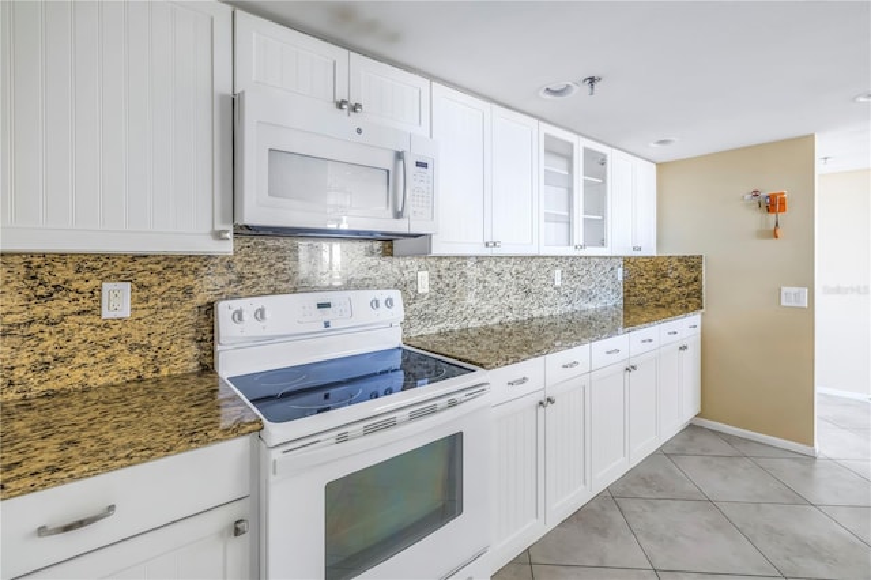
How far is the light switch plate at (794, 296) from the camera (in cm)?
290.1
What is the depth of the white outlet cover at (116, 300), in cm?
137.8
